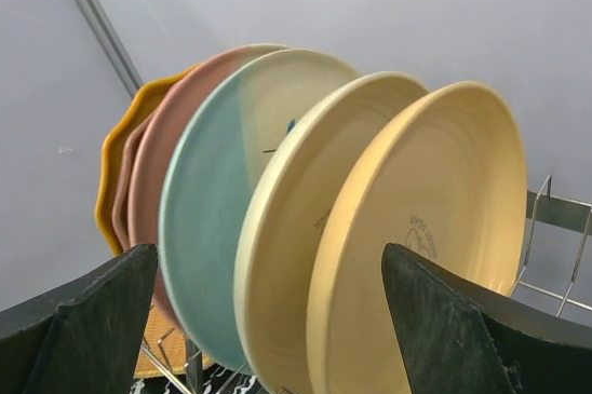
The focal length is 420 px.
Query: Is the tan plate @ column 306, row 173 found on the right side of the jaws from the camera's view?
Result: Yes
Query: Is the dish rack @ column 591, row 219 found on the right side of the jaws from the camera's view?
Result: Yes
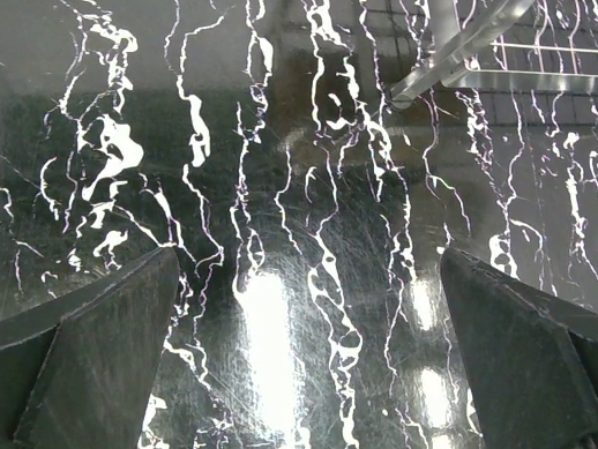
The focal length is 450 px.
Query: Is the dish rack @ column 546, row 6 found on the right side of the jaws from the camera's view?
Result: Yes
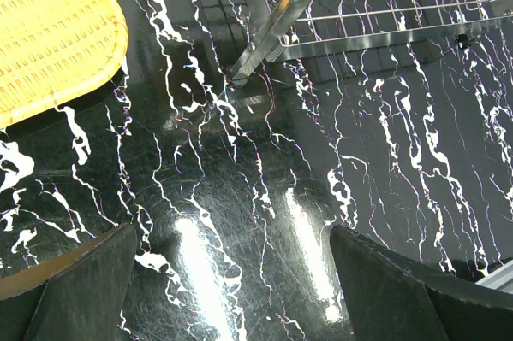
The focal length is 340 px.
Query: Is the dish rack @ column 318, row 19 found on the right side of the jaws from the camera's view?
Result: Yes
